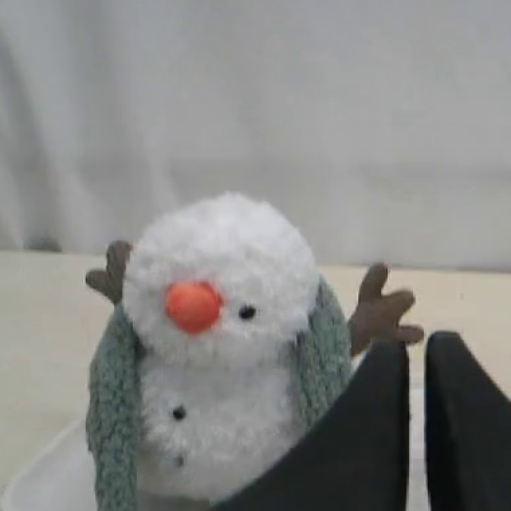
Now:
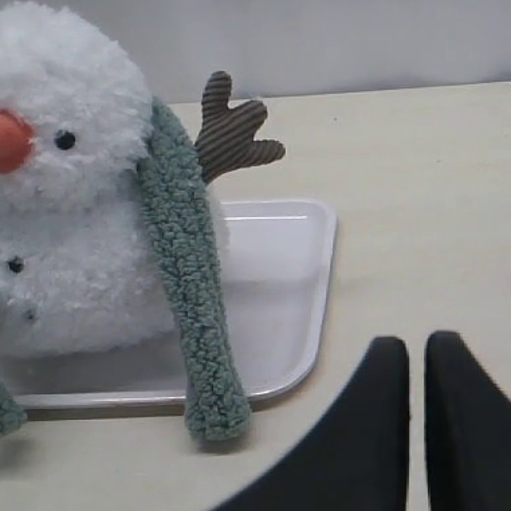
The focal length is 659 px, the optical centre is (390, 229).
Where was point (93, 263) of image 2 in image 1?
[245, 421]
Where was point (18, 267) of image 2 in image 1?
[181, 415]
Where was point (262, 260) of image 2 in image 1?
hidden
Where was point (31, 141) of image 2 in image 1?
[220, 310]
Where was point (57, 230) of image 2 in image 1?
[221, 387]
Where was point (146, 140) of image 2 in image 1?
[309, 316]
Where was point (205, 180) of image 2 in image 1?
[352, 356]
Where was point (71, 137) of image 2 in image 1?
[253, 310]
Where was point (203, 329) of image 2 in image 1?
hidden
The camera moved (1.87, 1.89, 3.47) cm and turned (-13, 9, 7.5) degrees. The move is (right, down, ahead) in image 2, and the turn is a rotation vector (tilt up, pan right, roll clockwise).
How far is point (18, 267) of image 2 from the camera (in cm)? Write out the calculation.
In image 1: (181, 415)
Lens distortion: small
Without the rotation = (181, 415) rotated by (13, -9, -7.5) degrees = (90, 300)
Shift in x = 90 − 18 = 72 px
Pixels from centre = 90 − 390 = -300 px
Depth = (focal length × move right − pixels from centre × move ahead) / shift = (659 × 1.87 − (-300) × 3.47) / 72 = (1232.33 − (-1041)) / 72 = 2273.33 / 72 = 31.6 cm
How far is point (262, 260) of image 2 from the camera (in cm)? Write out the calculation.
In image 1: hidden, so can't triangulate
Estimated depth ≈ 46.0 cm
